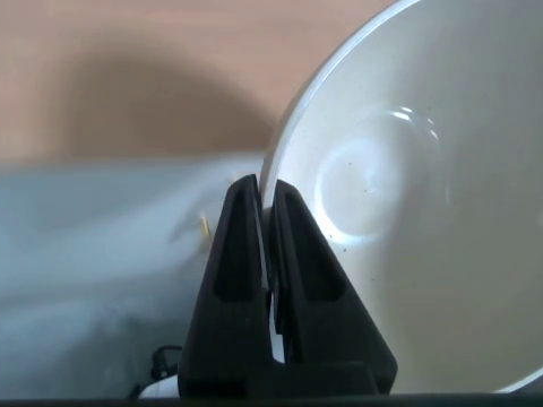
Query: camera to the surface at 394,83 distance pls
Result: 150 millimeters.
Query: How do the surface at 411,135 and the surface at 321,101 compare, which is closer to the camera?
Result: The surface at 321,101.
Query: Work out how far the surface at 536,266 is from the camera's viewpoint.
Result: 158 millimeters.
